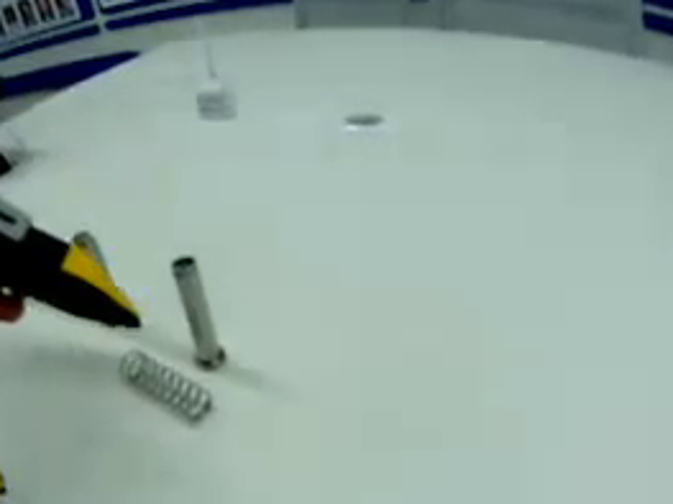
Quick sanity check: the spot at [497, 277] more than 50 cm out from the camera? no
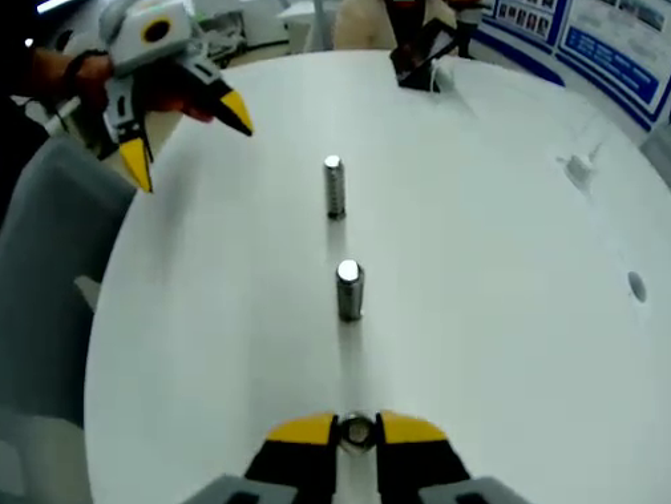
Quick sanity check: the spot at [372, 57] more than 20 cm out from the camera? yes
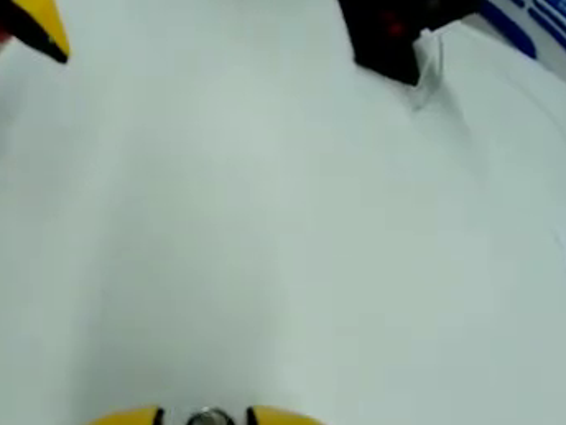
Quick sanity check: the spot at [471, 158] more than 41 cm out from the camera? no
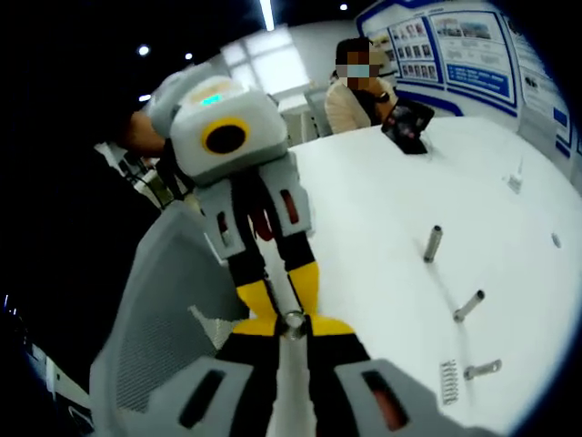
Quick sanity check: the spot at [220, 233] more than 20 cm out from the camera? no
